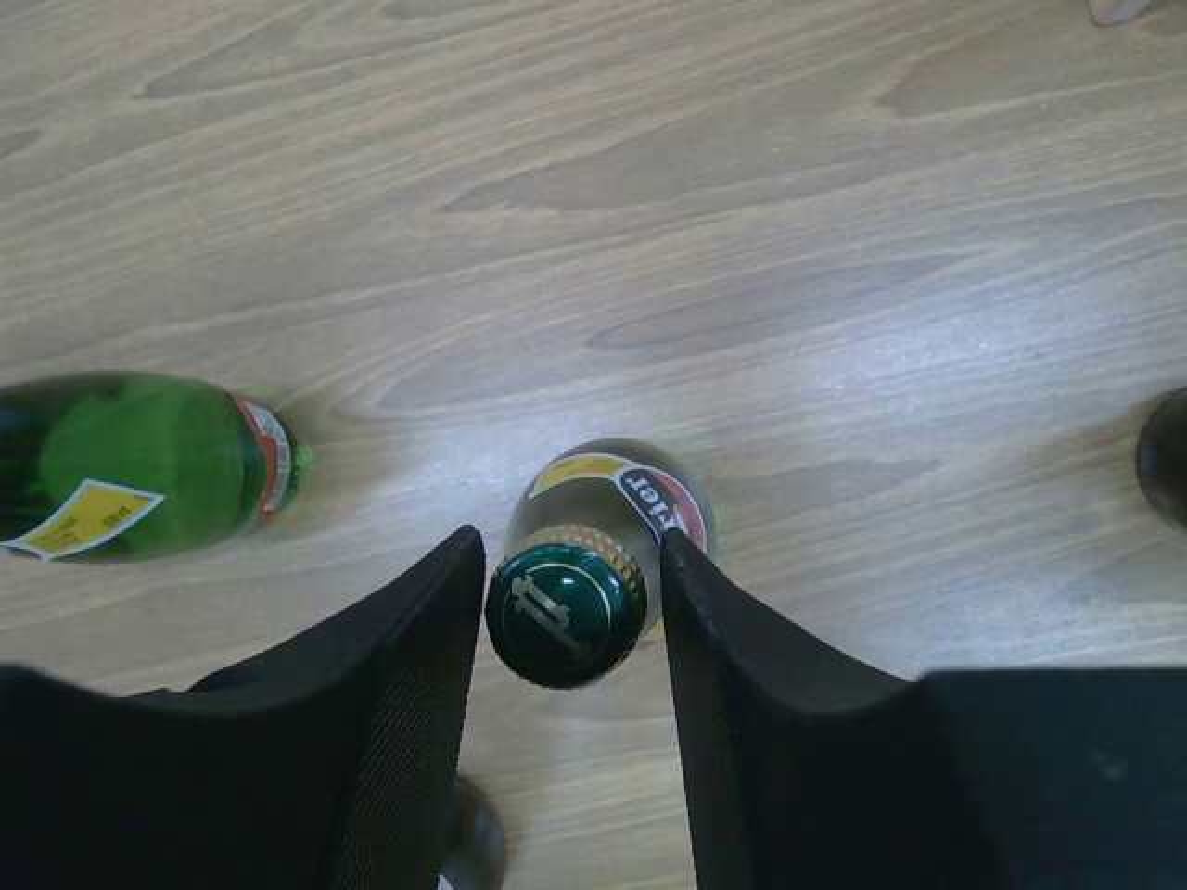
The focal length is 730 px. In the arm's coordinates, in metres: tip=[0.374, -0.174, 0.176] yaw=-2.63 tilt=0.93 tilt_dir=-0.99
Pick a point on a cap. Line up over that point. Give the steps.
Cap: at (566, 603)
Spot straight below the gripper: (567, 545)
Offset right in the picture ~ 0.004 m
Offset up in the picture ~ -0.008 m
Picture right, in the arm's axes = (cos(yaw), sin(yaw)) = (cos(-2.63), sin(-2.63)) = (-0.872, -0.490)
Picture up, in the arm's axes = (-sin(yaw), cos(yaw)) = (0.490, -0.872)
Move = offset right * picture right + offset up * picture up = 0.004 * (-0.872, -0.490) + (-0.008) * (0.490, -0.872) = (-0.007, 0.005) m
New position = tip + move = (0.374, -0.174) + (-0.007, 0.005) = (0.367, -0.169) m
Length of the move = sqrt((-0.007)**2 + 0.005**2) = 0.009 m
Lined up to begin with (within 0.02 m)? 0.009 < 0.02, so yes
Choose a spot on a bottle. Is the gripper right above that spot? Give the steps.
Bottle: at (121, 464)
Spot straight below the gripper: (567, 545)
Offset right in the picture ~ -0.142 m
Offset up in the picture ~ 0.019 m
Picture right, in the arm's axes = (cos(yaw), sin(yaw)) = (cos(-2.63), sin(-2.63)) = (-0.872, -0.490)
Picture up, in the arm's axes = (-sin(yaw), cos(yaw)) = (0.490, -0.872)
Move = offset right * picture right + offset up * picture up = -0.142 * (-0.872, -0.490) + 0.019 * (0.490, -0.872) = (0.133, 0.053) m
New position = tip + move = (0.374, -0.174) + (0.133, 0.053) = (0.507, -0.121) m
Length of the move = sqrt(0.133**2 + 0.053**2) = 0.143 m
Lined up (within 0.02 m)? 0.143 >= 0.02, so no
